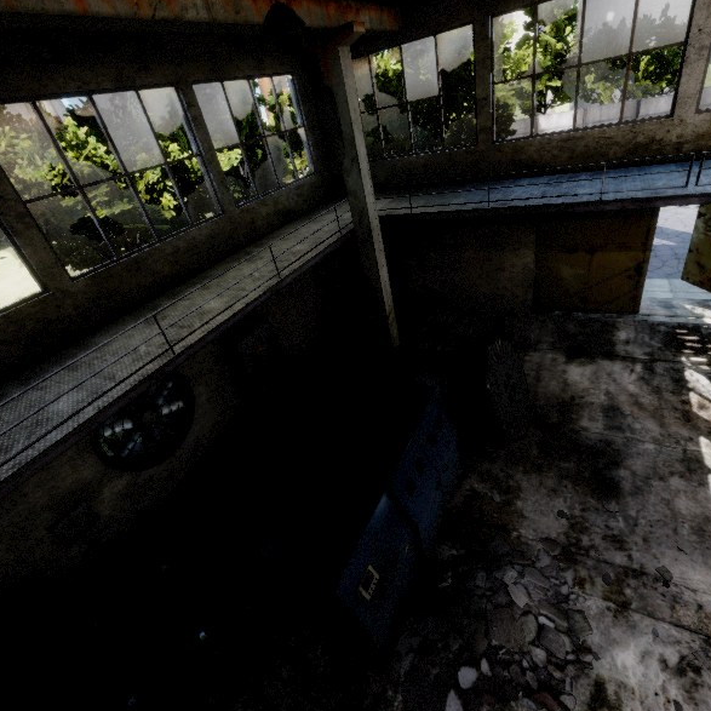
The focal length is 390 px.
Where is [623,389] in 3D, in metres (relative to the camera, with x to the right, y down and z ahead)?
(6.07, 0.76, 8.73)

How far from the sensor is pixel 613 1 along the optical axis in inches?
1618

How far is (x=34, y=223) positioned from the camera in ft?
19.8

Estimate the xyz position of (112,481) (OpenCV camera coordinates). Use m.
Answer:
(-4.68, 2.41, 7.60)

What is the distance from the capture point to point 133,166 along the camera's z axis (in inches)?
552

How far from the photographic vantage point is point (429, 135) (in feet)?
50.6

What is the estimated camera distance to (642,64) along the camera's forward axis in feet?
78.5

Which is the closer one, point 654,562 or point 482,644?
point 482,644

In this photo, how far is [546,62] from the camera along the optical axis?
81.7 ft

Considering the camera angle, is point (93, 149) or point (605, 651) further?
point (93, 149)

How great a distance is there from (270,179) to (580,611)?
2226cm

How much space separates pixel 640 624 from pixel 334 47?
417 inches

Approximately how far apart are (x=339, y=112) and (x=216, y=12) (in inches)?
132

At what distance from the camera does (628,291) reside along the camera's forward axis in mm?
10690

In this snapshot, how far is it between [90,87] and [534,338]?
11311mm

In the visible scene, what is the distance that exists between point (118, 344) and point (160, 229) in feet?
27.6

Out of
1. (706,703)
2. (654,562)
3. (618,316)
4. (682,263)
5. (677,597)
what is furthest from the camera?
(682,263)

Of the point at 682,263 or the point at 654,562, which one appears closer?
the point at 654,562

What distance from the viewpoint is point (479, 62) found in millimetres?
9045

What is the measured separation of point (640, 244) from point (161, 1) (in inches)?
440

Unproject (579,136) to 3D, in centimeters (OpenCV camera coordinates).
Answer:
(531, -520, 897)

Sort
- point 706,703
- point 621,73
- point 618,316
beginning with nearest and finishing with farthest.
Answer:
point 706,703 < point 618,316 < point 621,73

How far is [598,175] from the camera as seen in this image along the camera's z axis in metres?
8.88
